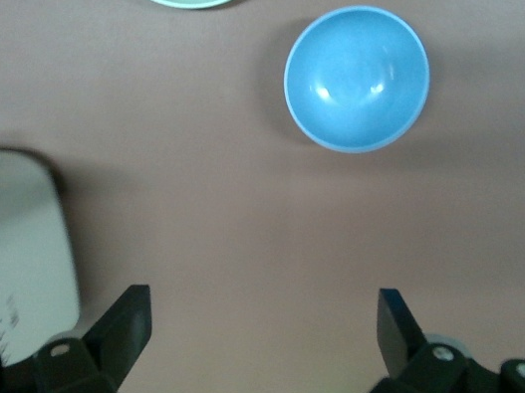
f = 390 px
Is the round matte medium-blue bowl at [358, 69] small enough across to fit a 66 millimetres opening?
no
